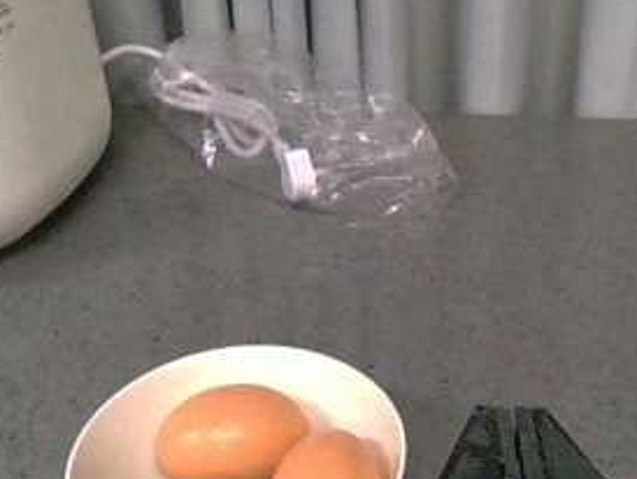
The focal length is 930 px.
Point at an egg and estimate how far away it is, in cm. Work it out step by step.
Location: (228, 435)
Endpoints: (164, 421), (286, 450)
Size in pixels = √((286 - 164)² + (450 - 421)²) = 125 px
True size ≈ 4.9 cm
Depth = focal length × true size / size in pixels = 930 × 4.9 / 125 = 36.5 cm
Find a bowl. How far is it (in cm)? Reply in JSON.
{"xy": [110, 468], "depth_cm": 34.0}
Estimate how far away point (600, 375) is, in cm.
43.8
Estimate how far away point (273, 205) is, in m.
0.584
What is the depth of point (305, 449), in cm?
33.6
